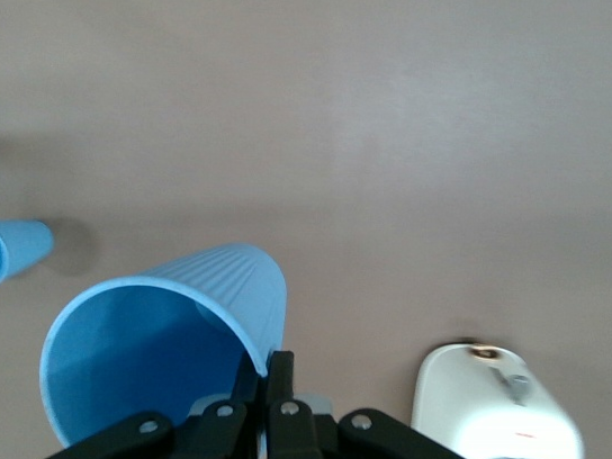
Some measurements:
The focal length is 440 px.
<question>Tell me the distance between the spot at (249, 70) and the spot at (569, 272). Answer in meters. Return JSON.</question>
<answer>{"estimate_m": 0.489}</answer>
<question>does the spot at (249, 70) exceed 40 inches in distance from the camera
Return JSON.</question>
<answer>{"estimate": false}</answer>
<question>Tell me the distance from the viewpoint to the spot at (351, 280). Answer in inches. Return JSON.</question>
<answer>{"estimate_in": 23.3}</answer>
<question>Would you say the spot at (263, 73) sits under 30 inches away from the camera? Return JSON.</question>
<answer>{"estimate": true}</answer>
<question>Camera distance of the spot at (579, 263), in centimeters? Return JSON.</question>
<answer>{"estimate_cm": 56.5}</answer>
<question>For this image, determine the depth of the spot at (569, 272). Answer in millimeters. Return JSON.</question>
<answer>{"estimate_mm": 568}</answer>
